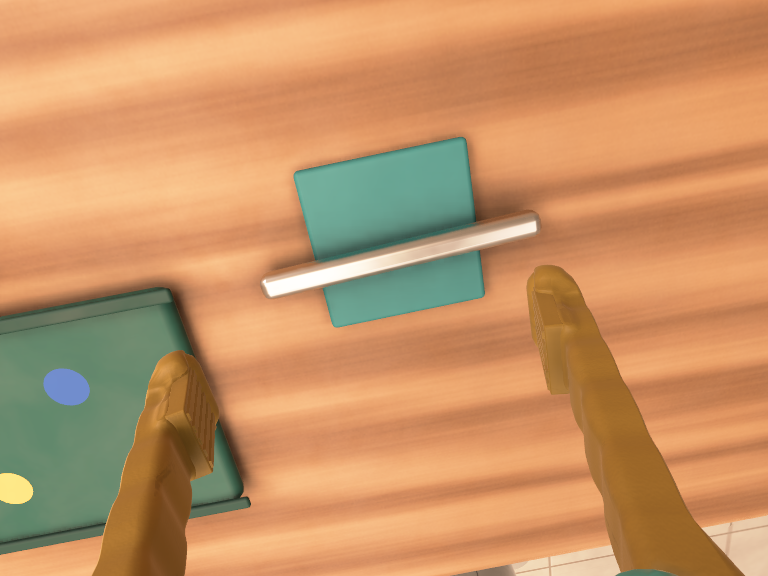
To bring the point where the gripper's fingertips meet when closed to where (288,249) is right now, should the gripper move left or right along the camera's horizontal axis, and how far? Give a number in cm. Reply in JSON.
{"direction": "left", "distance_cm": 4.6}

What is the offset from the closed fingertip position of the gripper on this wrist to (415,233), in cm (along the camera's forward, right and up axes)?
(6.6, 2.3, 5.1)

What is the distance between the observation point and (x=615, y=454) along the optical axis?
0.288 feet

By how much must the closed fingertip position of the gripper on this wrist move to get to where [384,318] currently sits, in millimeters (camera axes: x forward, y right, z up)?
(89, 7, 4)

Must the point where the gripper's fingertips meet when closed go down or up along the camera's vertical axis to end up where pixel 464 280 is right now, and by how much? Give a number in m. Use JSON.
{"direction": "up", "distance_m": 0.026}

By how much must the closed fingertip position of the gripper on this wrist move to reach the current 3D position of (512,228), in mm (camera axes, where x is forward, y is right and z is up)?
(54, 72, 52)

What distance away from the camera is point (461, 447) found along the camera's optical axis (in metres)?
0.302

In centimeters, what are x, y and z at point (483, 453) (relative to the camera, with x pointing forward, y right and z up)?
(30.5, 6.7, -11.2)

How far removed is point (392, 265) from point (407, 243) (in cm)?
1.4

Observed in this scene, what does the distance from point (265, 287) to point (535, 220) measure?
0.466 ft

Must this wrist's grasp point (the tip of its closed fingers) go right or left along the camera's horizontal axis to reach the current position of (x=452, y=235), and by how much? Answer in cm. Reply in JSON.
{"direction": "right", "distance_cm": 4.1}

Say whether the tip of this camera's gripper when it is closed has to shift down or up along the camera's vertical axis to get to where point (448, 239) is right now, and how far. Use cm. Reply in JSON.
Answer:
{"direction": "up", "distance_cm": 4.6}

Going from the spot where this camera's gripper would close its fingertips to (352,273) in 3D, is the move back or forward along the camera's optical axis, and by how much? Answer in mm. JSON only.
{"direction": "forward", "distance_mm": 57}

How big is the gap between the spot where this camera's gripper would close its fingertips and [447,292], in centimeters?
9.2

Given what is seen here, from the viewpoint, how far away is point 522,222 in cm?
22.9

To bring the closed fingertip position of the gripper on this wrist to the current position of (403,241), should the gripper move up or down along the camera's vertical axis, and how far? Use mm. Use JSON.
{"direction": "up", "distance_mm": 46}

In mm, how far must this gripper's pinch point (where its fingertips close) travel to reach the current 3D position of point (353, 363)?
102

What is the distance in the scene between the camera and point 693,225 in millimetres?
257

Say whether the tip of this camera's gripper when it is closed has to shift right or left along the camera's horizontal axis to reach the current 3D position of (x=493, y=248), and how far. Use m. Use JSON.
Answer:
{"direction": "right", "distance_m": 0.068}
